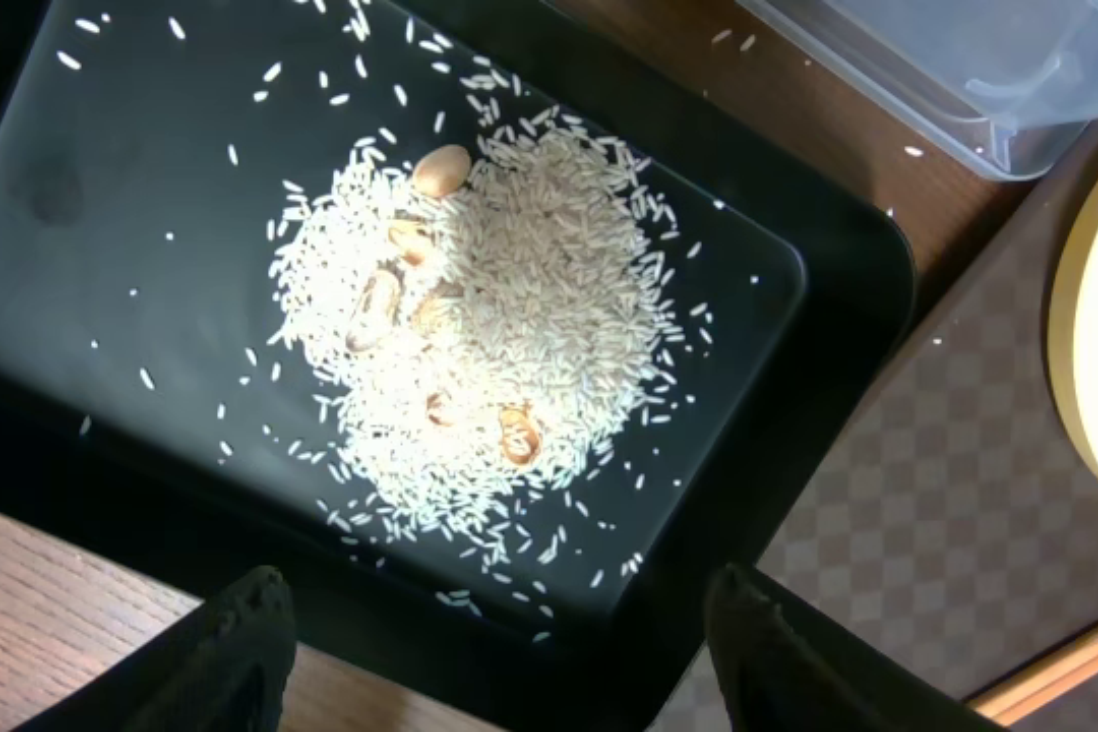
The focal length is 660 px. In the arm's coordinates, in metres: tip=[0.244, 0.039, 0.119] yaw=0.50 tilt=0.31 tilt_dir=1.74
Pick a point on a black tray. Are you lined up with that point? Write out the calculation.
Black tray: at (31, 297)
Where the gripper would land: (453, 406)
Offset right in the image ~ -0.131 m
Offset up in the image ~ 0.035 m
Image right, in the arm's axes = (cos(yaw), sin(yaw)) = (cos(0.50), sin(0.50)) = (0.878, 0.479)
Image up, in the arm's axes = (-sin(yaw), cos(yaw)) = (-0.479, 0.878)
Move = offset right * image right + offset up * image up = -0.131 * (0.878, 0.479) + 0.035 * (-0.479, 0.878) = (-0.132, -0.032) m
Goal = tip + move = (0.244, 0.039) + (-0.132, -0.032) = (0.112, 0.007) m
Length of the move = sqrt((-0.132)**2 + (-0.032)**2) = 0.136 m
Lined up (within 0.02 m)? 0.136 >= 0.02, so no
